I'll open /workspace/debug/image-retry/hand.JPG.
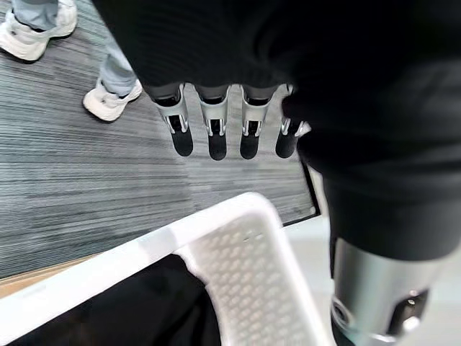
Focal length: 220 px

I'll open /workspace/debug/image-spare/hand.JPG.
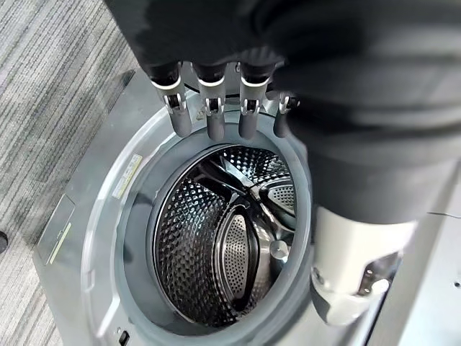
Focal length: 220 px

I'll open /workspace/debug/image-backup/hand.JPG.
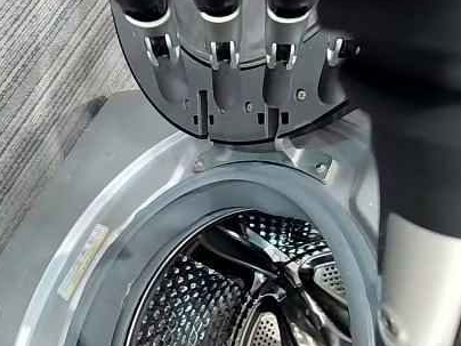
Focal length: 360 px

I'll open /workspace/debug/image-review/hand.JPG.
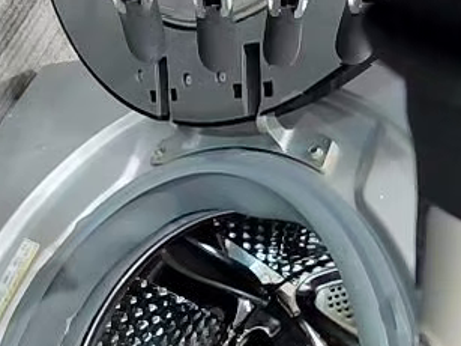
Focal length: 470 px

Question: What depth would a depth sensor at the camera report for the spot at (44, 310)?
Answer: 412 millimetres

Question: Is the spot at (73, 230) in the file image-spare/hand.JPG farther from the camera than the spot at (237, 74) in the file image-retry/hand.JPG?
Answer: Yep

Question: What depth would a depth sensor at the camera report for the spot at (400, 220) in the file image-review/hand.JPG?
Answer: 262 millimetres

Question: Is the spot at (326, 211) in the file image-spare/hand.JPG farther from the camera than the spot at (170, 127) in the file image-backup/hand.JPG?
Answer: Nope

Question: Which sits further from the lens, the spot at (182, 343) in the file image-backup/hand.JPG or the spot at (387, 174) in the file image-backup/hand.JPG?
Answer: The spot at (182, 343) in the file image-backup/hand.JPG

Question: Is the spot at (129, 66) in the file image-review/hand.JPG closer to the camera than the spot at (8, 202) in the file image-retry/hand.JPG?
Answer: Yep

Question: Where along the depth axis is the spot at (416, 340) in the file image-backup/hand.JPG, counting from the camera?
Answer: 82 millimetres

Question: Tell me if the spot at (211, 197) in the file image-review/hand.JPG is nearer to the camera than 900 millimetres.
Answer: Yep

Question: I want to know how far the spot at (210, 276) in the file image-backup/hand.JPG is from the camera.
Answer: 694 millimetres

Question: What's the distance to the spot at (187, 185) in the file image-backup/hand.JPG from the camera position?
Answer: 418 millimetres

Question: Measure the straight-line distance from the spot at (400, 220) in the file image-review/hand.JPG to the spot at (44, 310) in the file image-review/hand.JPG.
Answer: 309 millimetres

